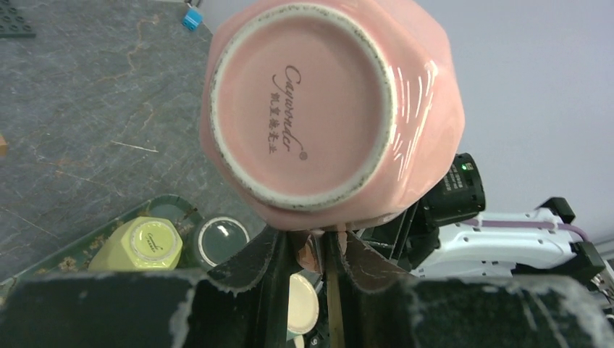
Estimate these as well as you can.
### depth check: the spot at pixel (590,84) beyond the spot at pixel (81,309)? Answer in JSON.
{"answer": true}

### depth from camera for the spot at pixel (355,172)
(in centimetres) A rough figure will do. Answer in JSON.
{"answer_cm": 8}

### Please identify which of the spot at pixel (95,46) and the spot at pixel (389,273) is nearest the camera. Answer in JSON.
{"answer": "spot at pixel (389,273)"}

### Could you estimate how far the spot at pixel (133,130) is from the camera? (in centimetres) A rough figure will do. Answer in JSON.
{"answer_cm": 51}

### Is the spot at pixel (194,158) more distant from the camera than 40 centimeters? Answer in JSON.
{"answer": true}

